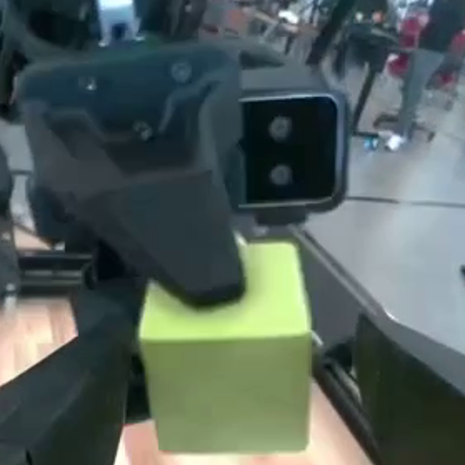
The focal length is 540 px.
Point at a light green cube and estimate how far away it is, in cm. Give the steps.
Location: (227, 352)
Edges: (142, 353), (310, 345)
Size in the image = sqrt((310 - 142)**2 + (353 - 345)**2) = 168 px
Real size ~ 2.9 cm
Distance = focal length * real size / size in the image = 540 * 2.9 / 168 = 9.3 cm
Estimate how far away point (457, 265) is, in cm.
336.3
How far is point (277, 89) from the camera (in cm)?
18.8
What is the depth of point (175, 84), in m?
0.142
